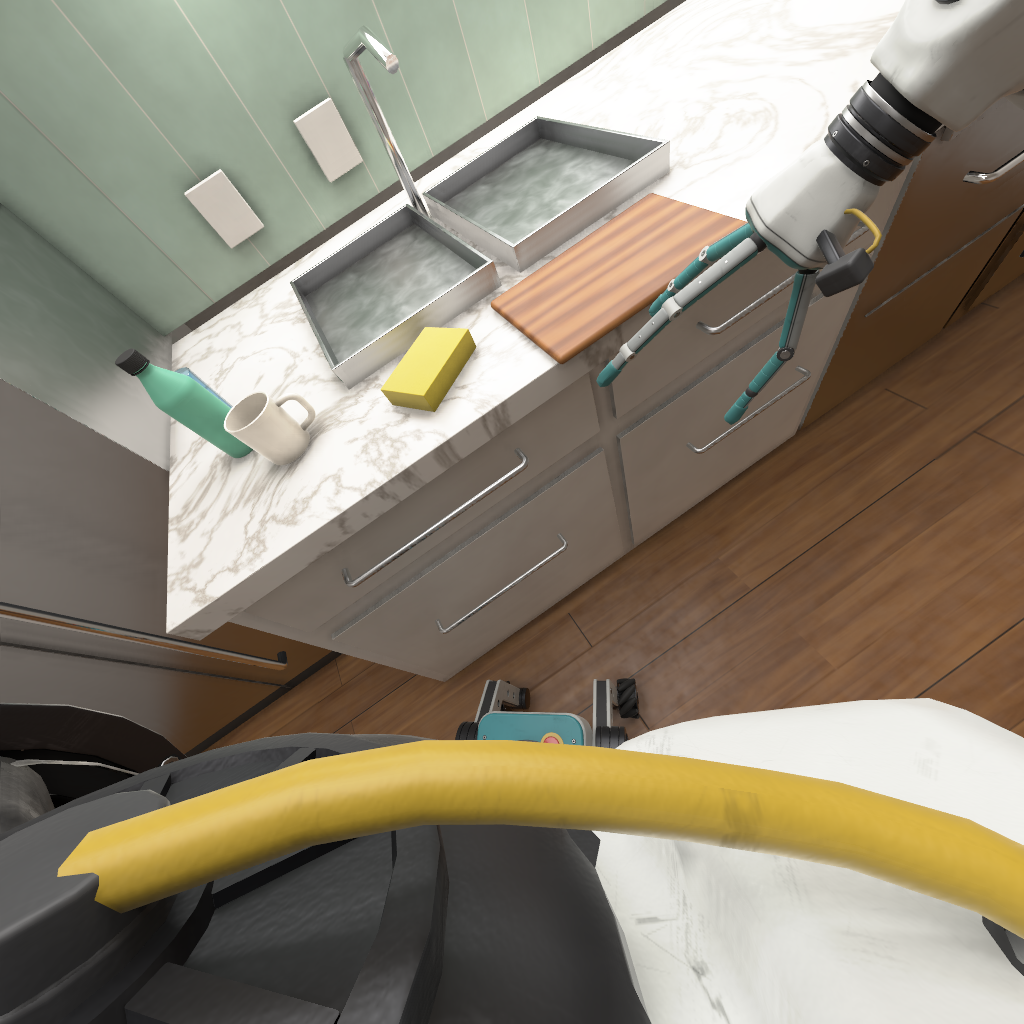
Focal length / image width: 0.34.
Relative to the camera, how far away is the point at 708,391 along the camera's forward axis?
877 millimetres

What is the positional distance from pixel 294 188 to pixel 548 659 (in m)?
1.466

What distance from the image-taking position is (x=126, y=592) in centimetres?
88.6

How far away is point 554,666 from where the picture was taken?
48.43 inches

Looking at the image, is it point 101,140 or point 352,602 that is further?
point 101,140

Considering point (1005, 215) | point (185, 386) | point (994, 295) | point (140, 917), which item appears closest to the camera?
point (140, 917)

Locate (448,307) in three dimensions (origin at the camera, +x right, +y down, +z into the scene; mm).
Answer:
(-110, -355, 686)

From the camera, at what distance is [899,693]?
953 mm

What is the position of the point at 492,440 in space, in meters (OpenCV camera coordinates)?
(-0.032, -0.119, 0.656)

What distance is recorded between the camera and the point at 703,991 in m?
0.036

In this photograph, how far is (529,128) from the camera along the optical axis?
0.932m

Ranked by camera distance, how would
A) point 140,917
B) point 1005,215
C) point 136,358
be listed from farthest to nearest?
point 1005,215
point 136,358
point 140,917

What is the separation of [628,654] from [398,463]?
0.939 metres

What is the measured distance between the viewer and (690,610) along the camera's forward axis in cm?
118.6

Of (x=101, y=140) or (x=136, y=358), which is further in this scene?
(x=101, y=140)

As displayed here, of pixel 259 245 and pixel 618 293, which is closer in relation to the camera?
pixel 618 293

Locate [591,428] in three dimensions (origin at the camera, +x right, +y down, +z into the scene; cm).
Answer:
(15.3, -16.1, 76.3)

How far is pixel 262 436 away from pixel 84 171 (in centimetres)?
83.3

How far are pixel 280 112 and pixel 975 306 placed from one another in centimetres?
218.5

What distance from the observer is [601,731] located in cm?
82.6

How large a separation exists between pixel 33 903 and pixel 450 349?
2.093 ft

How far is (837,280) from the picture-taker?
0.900 feet

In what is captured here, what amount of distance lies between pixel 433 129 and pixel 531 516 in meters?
1.075
